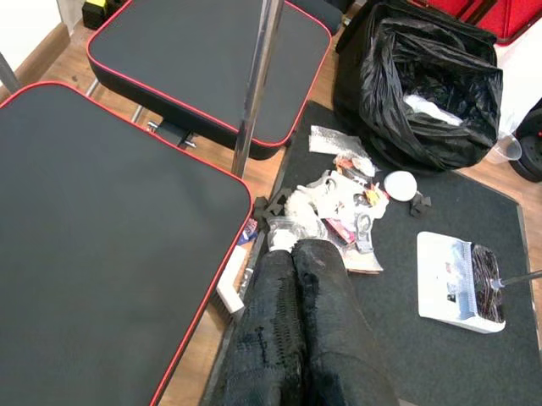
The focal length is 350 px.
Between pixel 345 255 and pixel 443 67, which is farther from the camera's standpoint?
pixel 443 67

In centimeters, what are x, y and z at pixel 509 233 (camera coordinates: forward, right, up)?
(121.2, 83.0, -11.7)

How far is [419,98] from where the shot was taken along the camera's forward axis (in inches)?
43.80

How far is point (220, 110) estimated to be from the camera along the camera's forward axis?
0.443m

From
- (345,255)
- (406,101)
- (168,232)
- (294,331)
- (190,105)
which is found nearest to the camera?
(294,331)

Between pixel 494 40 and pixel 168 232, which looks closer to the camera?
pixel 168 232

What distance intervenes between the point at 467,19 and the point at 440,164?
64.0cm

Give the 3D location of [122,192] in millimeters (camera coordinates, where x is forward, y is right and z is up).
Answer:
(348, -158, 9)

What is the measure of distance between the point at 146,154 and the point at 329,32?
0.387 meters

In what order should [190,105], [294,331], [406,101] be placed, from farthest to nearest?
[406,101], [190,105], [294,331]

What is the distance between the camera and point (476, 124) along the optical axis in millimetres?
1117

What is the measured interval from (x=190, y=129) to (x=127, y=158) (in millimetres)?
116

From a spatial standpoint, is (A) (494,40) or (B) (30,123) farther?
(A) (494,40)

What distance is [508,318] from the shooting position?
104.1cm

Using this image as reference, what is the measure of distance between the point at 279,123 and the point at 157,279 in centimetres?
25.7

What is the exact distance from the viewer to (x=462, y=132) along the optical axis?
1043 mm

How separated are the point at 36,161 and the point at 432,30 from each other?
1138 millimetres

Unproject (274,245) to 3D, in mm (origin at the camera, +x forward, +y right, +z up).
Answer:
(846, -4, -110)

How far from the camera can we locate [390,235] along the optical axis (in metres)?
1.021

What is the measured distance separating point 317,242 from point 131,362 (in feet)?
0.862

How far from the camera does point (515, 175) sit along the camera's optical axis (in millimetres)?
1392

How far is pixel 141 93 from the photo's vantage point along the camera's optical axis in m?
0.434

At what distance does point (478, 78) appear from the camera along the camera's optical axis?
3.712 feet
